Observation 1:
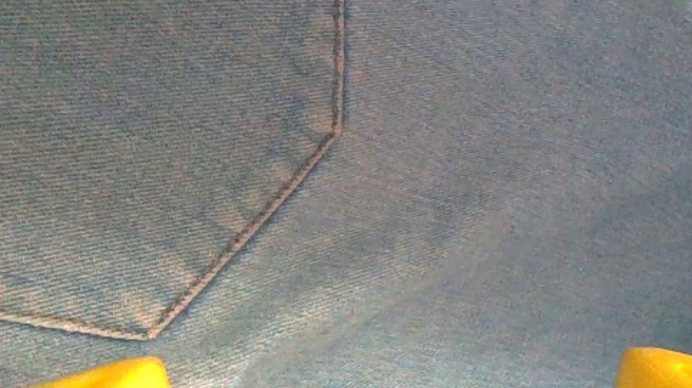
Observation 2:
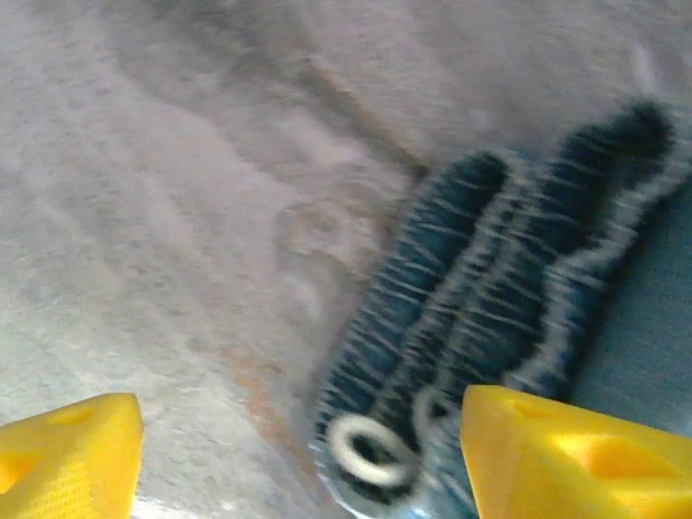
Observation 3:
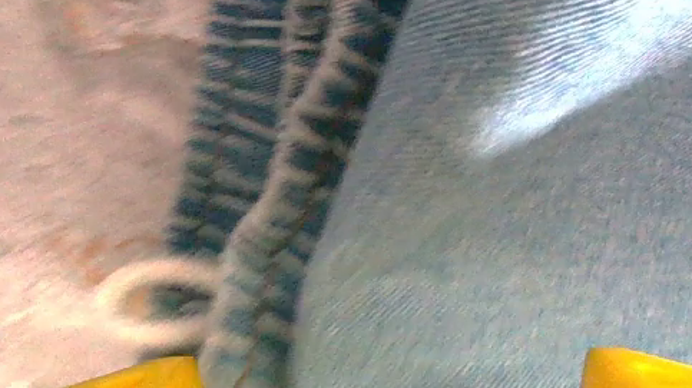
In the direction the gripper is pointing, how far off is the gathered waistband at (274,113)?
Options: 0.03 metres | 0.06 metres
0.06 metres
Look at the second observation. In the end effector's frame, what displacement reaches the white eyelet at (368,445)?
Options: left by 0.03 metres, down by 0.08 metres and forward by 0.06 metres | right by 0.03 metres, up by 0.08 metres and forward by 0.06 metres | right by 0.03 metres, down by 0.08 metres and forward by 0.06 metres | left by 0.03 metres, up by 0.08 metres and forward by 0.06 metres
right by 0.03 metres, down by 0.08 metres and forward by 0.06 metres
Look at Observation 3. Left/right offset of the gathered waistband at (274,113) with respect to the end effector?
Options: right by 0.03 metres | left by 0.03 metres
left by 0.03 metres
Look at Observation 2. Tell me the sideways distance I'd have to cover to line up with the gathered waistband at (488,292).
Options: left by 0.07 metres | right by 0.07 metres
right by 0.07 metres
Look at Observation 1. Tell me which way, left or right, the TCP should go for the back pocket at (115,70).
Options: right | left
left
